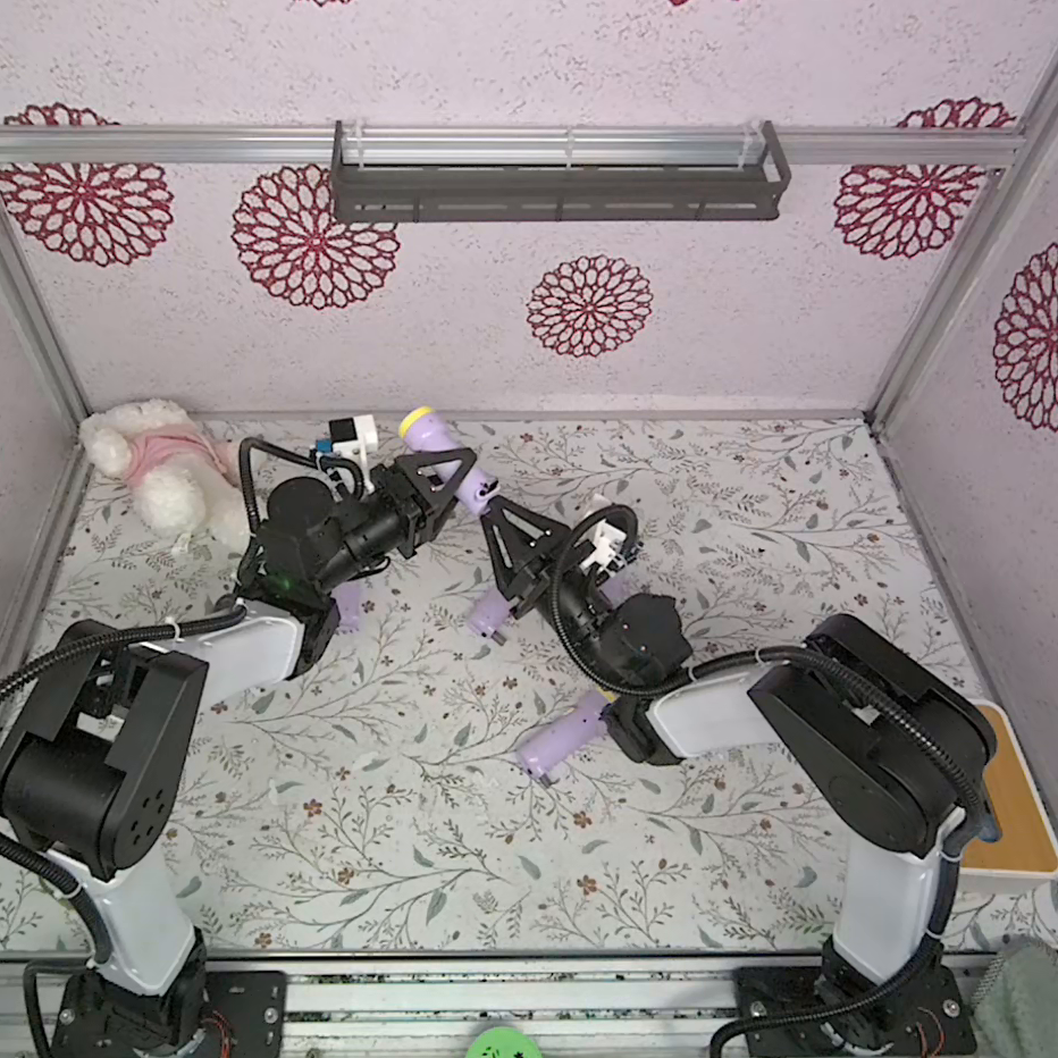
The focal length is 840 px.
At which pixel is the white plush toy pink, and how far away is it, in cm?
(187, 480), 93.3 cm
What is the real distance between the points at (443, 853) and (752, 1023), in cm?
31.1
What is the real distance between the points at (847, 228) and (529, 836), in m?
0.822
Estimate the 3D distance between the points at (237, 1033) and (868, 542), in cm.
91.5
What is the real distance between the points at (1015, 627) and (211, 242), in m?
1.085
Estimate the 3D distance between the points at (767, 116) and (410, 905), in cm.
91.1
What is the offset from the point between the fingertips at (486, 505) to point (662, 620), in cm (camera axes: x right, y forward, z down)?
14.1, -11.9, 9.5
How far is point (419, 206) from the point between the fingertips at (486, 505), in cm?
32.9
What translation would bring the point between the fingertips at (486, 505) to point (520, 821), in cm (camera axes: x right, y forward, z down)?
3.7, 4.5, 32.6
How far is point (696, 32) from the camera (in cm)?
86.9
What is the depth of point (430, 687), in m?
0.965
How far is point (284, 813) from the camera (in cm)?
87.2
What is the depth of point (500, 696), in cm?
96.2
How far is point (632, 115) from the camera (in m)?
0.940
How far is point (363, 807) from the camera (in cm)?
87.6
